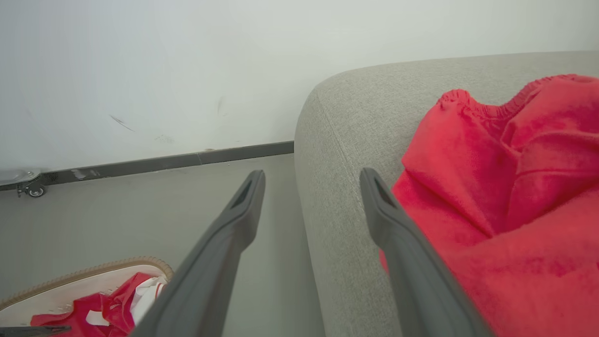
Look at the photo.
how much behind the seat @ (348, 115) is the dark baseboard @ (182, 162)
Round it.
48 centimeters
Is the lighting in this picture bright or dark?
Bright and even
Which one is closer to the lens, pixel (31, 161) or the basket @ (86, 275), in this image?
The basket @ (86, 275)
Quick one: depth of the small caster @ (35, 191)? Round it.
71 centimeters
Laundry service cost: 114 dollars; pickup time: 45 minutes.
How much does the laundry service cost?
114 dollars
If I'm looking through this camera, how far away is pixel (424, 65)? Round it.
37 centimeters
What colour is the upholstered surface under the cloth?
Grey
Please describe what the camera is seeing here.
Two dark gripper fingers point toward a grey upholstered piece of furniture with red fabric lying on it. On the floor at the lower left is a rimmed container holding more red and white fabric. A pale wall with a dark baseboard runs along the back.
